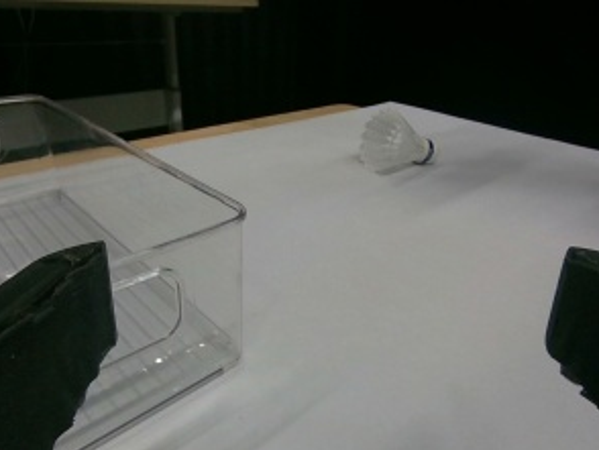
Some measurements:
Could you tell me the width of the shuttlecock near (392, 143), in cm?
About 6.0 cm across.
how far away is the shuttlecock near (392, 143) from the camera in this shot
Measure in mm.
It's 445 mm away.
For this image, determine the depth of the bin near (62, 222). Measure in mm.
It's 318 mm away.
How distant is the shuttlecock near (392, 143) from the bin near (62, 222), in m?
Estimated: 0.308 m.
